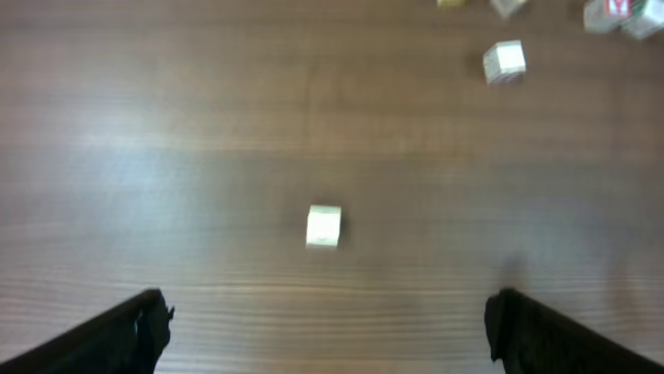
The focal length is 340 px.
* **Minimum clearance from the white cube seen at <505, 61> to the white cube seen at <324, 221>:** 22.8 centimeters
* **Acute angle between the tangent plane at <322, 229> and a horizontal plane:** 4 degrees
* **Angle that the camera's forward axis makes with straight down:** 9 degrees
